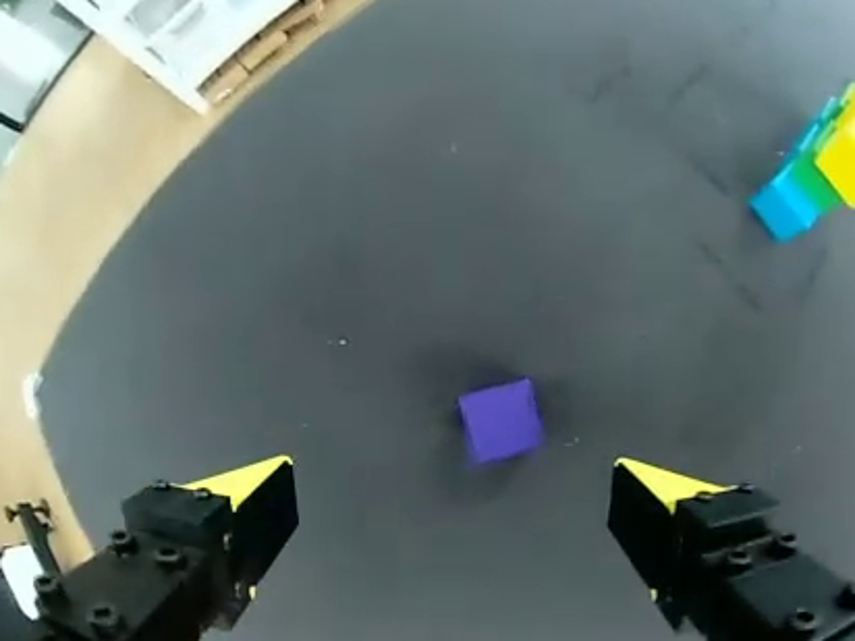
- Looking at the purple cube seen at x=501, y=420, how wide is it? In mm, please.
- Approx. 32 mm.
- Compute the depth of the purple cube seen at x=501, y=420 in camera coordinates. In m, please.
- Approx. 0.178 m.
